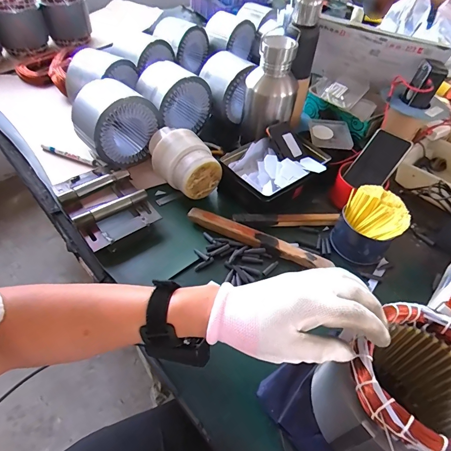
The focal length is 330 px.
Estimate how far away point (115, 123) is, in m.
0.645
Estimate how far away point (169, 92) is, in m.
0.727
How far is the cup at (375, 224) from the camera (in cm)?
58.2
